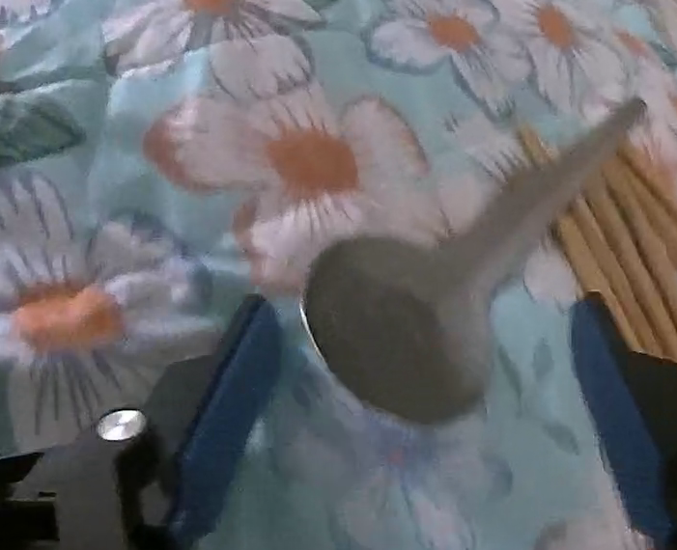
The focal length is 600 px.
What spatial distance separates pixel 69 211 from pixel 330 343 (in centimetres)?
5.7

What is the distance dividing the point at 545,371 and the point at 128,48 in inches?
4.91

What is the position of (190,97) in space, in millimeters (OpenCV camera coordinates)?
(-35, -40, 131)

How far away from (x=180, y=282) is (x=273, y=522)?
0.156 feet

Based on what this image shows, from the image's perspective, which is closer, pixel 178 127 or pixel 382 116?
pixel 178 127

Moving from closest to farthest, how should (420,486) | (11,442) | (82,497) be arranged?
(82,497), (11,442), (420,486)

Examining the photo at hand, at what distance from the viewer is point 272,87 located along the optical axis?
0.143 metres

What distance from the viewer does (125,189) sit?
117 mm

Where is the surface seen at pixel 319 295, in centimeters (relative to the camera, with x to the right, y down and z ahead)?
(-0.3, 0.4, 10.7)

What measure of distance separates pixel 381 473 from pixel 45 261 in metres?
0.074

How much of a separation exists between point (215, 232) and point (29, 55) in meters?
0.063

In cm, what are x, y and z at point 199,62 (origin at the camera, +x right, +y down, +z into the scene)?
(-3.5, -5.1, 13.7)

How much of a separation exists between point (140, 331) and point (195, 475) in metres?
0.039

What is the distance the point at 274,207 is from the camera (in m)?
0.128

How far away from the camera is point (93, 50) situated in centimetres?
12.7

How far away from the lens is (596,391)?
9.5cm

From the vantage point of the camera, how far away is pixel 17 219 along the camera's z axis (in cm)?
10.5

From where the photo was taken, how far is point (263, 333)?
0.099 meters

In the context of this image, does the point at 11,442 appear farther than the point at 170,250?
No

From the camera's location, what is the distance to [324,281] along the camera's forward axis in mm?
107

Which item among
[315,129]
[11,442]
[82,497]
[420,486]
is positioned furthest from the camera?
[315,129]

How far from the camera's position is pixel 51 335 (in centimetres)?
9.9

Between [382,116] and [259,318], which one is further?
[382,116]
